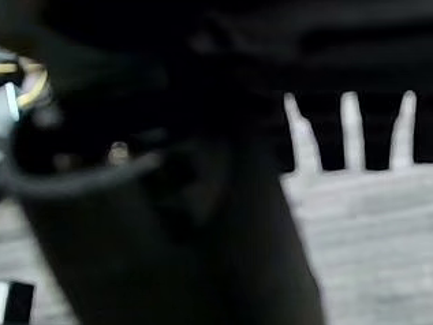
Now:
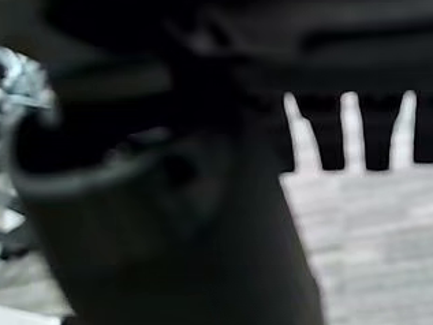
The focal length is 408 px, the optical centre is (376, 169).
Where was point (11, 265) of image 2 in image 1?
out of view
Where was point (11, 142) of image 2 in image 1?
on the gripper
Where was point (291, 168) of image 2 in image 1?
on the gripper
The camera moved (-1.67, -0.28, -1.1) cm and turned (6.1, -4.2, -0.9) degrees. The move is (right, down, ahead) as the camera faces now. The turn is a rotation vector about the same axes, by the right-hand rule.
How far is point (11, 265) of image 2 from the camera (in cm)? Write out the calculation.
In image 1: out of view, so can't triangulate
Depth by eye ≈ 84.9 cm
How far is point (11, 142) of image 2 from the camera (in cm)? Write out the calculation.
In image 1: it moves with the camera, so can't triangulate
Depth by eye ≈ 5.9 cm
